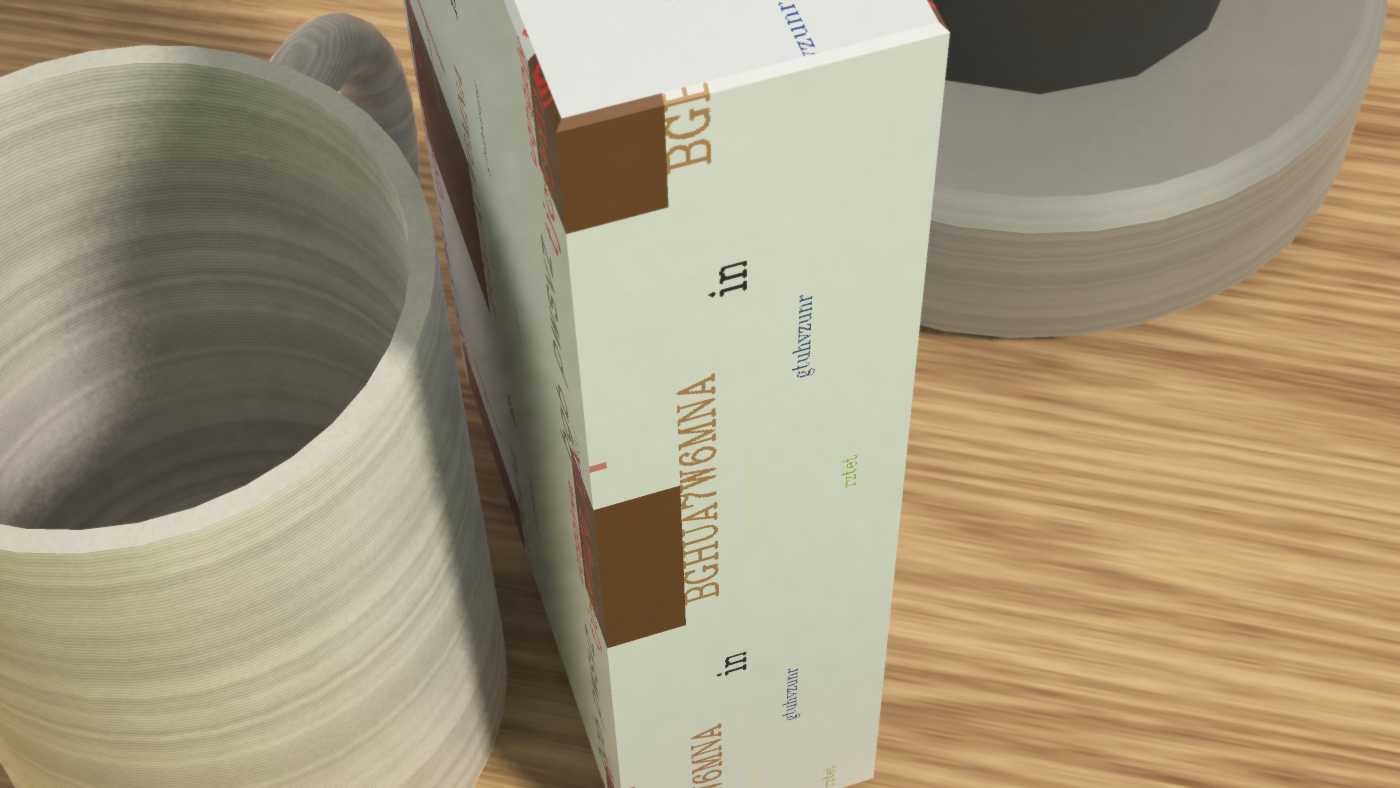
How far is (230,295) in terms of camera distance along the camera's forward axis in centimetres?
32.4

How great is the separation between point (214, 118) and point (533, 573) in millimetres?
96

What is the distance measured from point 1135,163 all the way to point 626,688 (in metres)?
0.127

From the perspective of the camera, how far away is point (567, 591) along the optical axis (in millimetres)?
310

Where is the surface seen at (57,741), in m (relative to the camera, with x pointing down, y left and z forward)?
(0.043, 0.080, 0.284)

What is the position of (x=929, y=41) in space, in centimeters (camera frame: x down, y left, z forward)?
(-3.2, -2.1, 21.0)

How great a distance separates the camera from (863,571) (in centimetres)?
28.5

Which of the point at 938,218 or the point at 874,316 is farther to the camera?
the point at 938,218

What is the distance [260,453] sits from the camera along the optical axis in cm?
35.7

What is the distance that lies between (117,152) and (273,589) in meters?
0.071

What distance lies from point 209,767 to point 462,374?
0.356 feet

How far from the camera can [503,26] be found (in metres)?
0.219

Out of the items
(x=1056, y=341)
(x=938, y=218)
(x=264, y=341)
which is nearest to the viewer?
(x=264, y=341)

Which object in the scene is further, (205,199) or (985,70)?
(985,70)

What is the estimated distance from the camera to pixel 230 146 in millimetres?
298

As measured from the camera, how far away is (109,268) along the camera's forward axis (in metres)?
0.315

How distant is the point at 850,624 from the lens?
0.968ft

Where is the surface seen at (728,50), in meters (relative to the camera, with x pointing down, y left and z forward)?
(-0.031, -0.003, 0.208)

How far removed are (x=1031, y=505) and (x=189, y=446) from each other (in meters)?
0.132

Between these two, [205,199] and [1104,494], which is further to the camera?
[1104,494]

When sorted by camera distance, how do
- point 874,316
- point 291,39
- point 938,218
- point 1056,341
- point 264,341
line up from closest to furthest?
1. point 874,316
2. point 291,39
3. point 264,341
4. point 938,218
5. point 1056,341

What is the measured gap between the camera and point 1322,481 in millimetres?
365

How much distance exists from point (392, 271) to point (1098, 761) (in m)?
0.128
